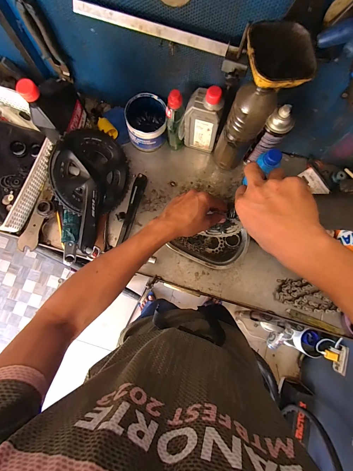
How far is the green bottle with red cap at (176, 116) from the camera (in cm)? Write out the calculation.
Opposite edges: (175, 89), (175, 150)
True span ~ 14.8 cm
Apparent span = 150 - 89 = 61 px
Focal length ~ 230 px
Distance = focal length * true span / apparent span = 230 * 14.8 / 61 = 55.8 cm
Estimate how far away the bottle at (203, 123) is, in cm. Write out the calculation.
Opposite edges: (211, 85), (195, 149)
True span ~ 15.6 cm
Apparent span = sqrt((211 - 195)**2 + (149 - 85)**2) = 66 px
Distance = focal length * true span / apparent span = 230 * 15.6 / 66 = 54.4 cm
